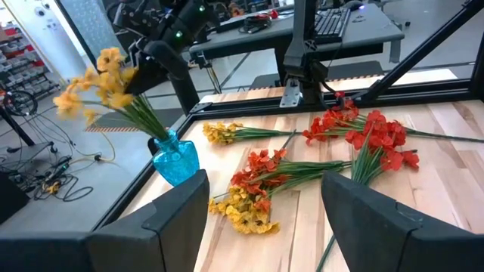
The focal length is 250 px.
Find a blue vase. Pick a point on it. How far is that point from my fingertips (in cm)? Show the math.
Where the fingertips would meet: pixel (266, 181), depth ≈ 11.0 cm
Blue vase: pixel (175, 159), depth ≈ 47.2 cm
Ahead = object depth - fingertip depth = 47.2 - 11.0 = 36.2 cm
Right of the fingertips ≈ -14.2 cm
Down from the fingertips ≈ 2.2 cm
Straight-line distance = sqrt(ahead^2 + right^2 + down^2) = sqrt(36.2^2 + (-14.2)^2 + 2.2^2) = 38.9 cm
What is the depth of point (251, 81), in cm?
309.8
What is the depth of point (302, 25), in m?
0.553
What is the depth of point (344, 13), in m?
1.126
